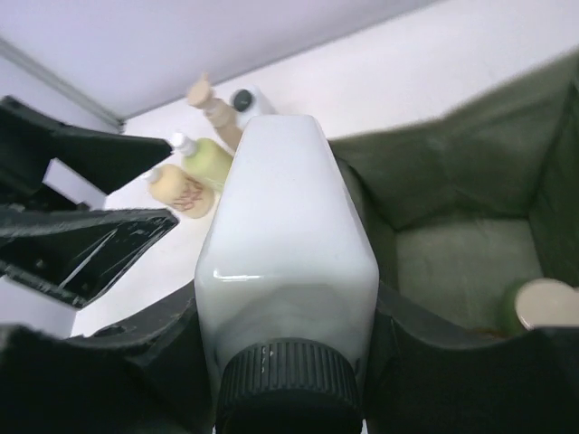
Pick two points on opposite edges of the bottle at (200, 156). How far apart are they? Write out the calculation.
Physical size ≈ 7.5 cm
Opposite edges: (190, 175), (210, 139)
Apparent size = √((210 − 190)² + (175 − 139)²) = 41 px
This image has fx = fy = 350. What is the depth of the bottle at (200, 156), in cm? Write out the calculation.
Depth = focal length × physical size ÷ apparent size = 350 × 7.5 ÷ 41 = 64.0 cm
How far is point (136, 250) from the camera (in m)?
0.225
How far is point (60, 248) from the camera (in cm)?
20.4
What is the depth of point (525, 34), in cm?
56.0
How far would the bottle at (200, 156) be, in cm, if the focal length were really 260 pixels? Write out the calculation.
Depth = focal length × physical size ÷ apparent size = 260 × 7.5 ÷ 41 = 47.6 cm
